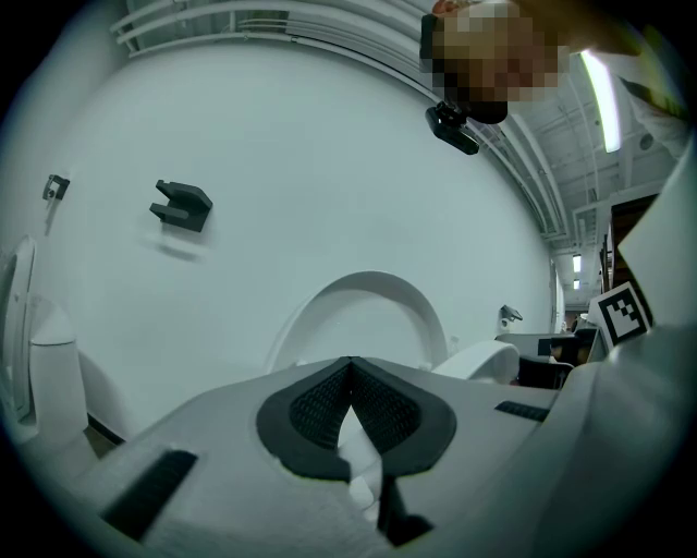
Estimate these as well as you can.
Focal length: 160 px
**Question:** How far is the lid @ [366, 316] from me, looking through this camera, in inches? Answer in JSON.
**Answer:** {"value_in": 10.9}

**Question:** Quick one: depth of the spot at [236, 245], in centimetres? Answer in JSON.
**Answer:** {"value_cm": 41.6}

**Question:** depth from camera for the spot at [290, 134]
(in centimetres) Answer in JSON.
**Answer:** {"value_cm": 49.5}

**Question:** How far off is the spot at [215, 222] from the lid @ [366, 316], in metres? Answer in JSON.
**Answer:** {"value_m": 0.494}

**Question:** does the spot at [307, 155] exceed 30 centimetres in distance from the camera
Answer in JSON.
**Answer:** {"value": true}

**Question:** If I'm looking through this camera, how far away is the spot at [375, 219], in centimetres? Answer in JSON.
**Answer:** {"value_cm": 57.2}

